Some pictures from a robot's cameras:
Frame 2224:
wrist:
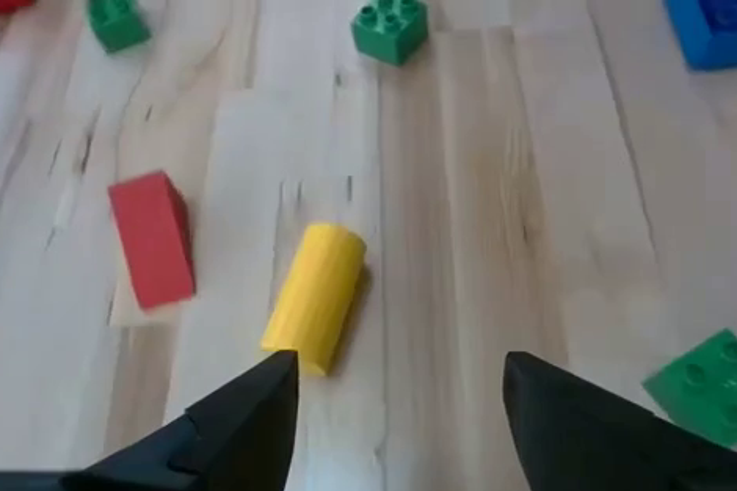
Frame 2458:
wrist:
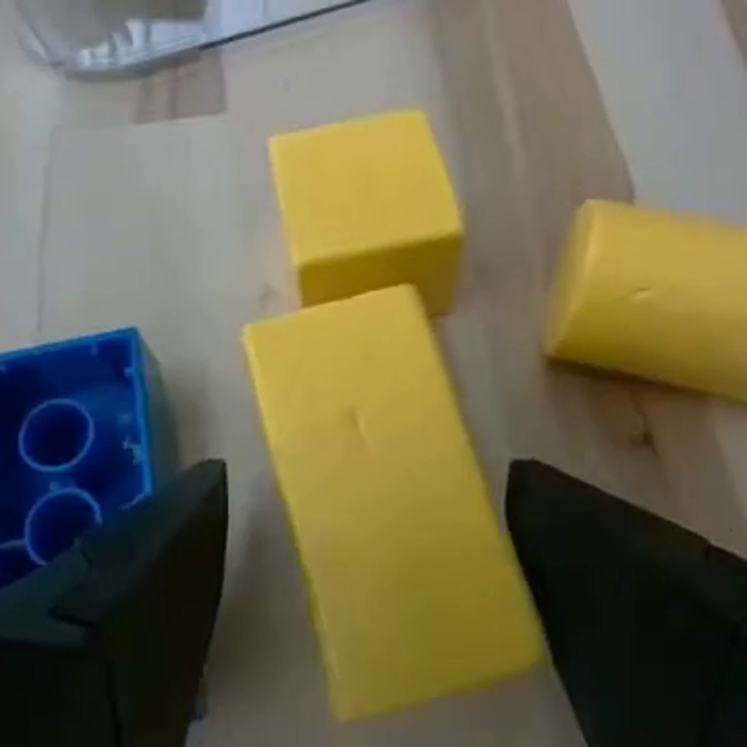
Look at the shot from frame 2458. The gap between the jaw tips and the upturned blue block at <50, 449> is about fifty-six millimetres.
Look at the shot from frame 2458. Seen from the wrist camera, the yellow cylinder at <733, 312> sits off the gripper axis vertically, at twenty-eight millimetres up.
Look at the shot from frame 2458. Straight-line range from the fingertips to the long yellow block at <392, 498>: thirteen millimetres.
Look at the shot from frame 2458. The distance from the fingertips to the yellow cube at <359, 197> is fifty-two millimetres.
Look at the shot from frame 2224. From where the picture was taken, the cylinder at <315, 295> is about two hundred ten millimetres away.
